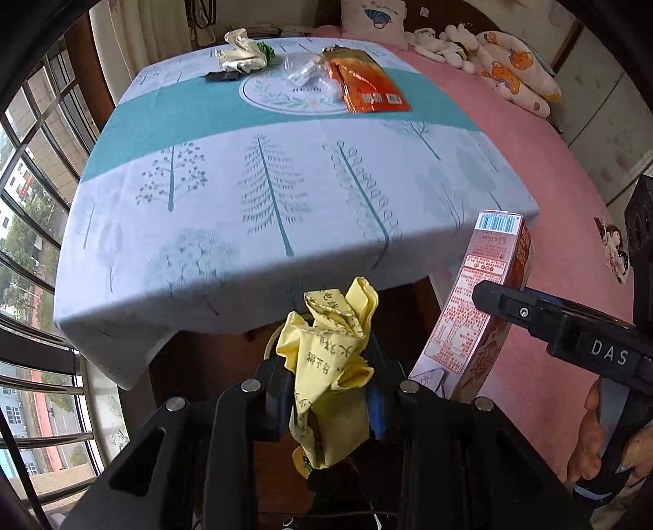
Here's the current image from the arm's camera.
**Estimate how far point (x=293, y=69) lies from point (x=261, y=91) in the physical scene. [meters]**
0.061

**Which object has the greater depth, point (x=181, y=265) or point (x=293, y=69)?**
point (x=293, y=69)

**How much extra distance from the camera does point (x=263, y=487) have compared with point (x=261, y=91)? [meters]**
0.316

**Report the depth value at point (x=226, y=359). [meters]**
0.760

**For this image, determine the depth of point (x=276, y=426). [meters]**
0.065

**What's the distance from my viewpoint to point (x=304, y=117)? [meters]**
0.271

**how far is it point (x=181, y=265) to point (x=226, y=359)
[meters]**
0.681

